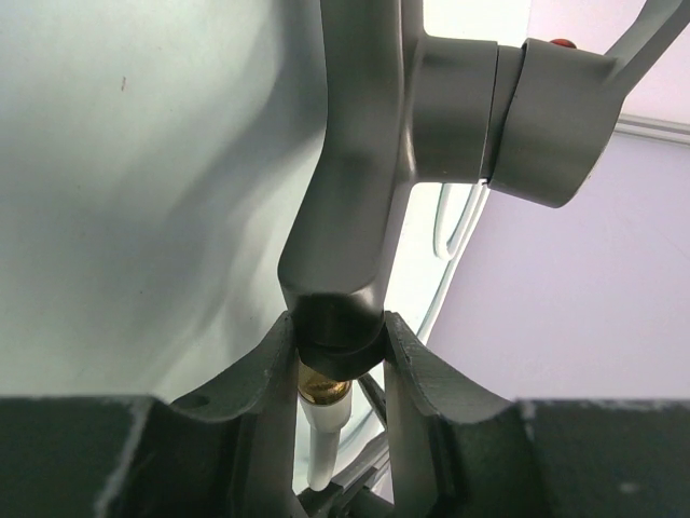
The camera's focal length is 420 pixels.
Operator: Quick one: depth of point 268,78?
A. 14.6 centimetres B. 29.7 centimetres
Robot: A
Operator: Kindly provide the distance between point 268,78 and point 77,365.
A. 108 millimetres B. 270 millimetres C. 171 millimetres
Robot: A
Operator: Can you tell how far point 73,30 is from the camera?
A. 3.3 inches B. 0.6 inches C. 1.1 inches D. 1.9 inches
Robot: A
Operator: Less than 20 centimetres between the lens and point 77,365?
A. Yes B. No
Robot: A
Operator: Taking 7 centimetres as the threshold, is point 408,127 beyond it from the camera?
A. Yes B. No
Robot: A
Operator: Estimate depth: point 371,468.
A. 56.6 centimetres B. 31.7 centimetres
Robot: A
